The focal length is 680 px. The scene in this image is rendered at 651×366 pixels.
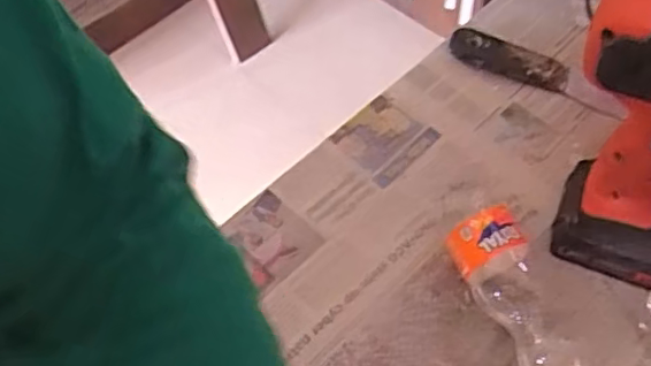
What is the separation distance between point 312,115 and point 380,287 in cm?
113.3

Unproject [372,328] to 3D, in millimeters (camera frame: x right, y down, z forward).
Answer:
(33, 102, 478)

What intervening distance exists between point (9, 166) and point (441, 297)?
325mm

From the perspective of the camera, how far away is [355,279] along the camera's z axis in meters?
0.497

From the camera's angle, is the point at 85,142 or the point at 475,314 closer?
the point at 85,142

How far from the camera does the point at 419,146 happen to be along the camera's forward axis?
0.545 m

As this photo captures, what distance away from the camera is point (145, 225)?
0.259 meters

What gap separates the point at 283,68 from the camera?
1611 mm

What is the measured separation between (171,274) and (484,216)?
0.248 meters

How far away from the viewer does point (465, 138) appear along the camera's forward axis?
546 millimetres

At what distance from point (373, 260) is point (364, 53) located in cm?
114.1

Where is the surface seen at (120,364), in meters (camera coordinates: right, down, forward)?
(-0.071, 0.063, 0.245)

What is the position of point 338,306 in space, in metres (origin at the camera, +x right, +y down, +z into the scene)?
(0.010, 0.088, 0.488)

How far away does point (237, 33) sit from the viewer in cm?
155.4

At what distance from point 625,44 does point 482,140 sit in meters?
0.224

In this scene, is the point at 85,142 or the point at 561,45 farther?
the point at 561,45

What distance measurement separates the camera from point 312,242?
518 mm

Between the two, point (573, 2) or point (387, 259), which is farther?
point (573, 2)

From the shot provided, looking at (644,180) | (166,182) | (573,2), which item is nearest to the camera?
(166,182)

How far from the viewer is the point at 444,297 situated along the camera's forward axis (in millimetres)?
481

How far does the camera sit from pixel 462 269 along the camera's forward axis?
1.521ft

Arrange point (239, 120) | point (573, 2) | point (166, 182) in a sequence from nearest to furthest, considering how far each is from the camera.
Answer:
point (166, 182)
point (573, 2)
point (239, 120)

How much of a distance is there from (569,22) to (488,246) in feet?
0.831
